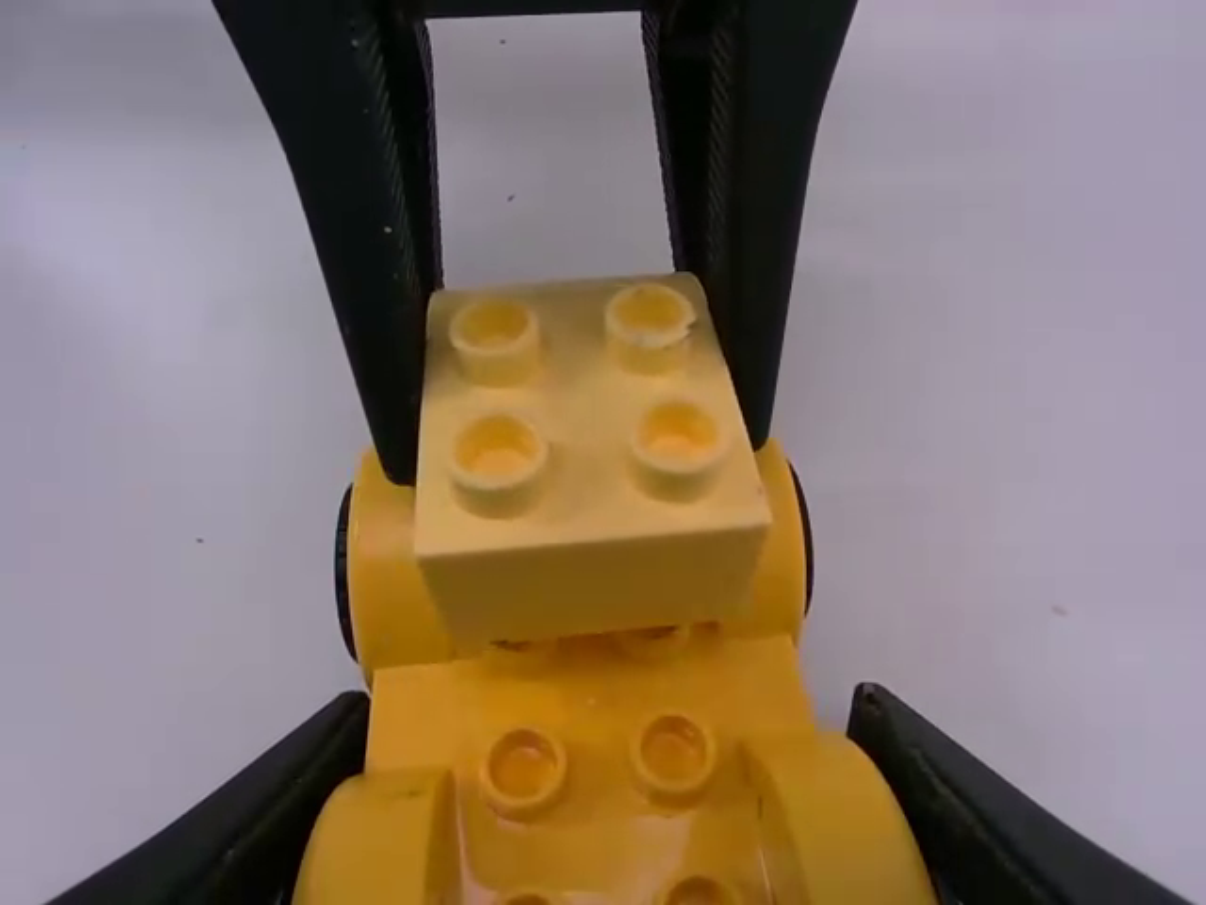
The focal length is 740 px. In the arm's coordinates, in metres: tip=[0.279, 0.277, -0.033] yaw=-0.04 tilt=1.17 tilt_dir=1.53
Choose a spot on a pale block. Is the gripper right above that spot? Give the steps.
Pale block: at (586, 547)
Spot straight below the gripper: (610, 732)
Error right in the image ≈ -0.002 m
Error up in the image ≈ 0.003 m
Image right, in the arm's axes = (cos(yaw), sin(yaw)) = (cos(-0.04), sin(-0.04)) = (0.999, -0.040)
Image up, in the arm's axes = (-sin(yaw), cos(yaw)) = (0.040, 0.999)
Move = error right × image right + error up × image up = -0.002 × (0.999, -0.040) + 0.003 × (0.040, 0.999) = (-0.002, 0.003) m
Goal = tip + move = (0.279, 0.277) + (-0.002, 0.003) = (0.277, 0.280) m
Length of the move = √((-0.002)² + 0.003²) = 0.004 m
Lined up (within 0.02 m)? 0.004 < 0.02, so yes
